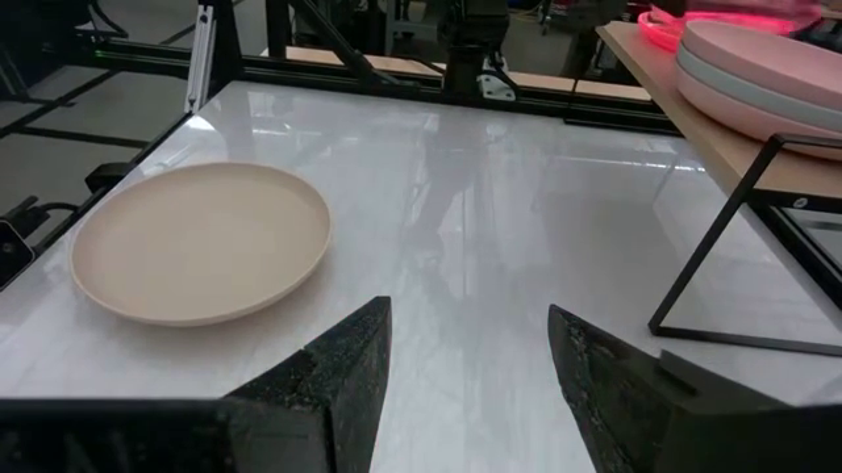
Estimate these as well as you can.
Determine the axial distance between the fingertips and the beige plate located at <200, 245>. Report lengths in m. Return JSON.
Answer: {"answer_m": 0.245}
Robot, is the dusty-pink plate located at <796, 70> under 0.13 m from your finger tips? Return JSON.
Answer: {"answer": false}
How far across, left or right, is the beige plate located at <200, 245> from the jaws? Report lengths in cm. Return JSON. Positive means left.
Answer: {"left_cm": 20.4}
